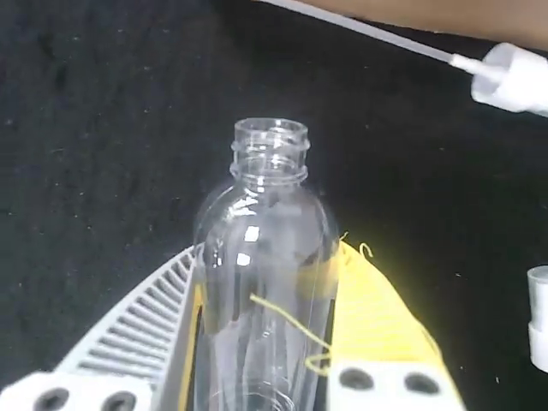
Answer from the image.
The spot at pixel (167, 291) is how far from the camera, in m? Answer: Somewhere near 0.104 m.
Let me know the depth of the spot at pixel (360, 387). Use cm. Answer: I'd say 7.7 cm.
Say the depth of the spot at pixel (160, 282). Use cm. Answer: Its depth is about 10.7 cm.
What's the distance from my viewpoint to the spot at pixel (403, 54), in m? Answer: Approximately 0.168 m.
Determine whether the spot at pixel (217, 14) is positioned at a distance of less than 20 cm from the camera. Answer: Yes.
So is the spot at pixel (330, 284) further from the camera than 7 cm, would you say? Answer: Yes.
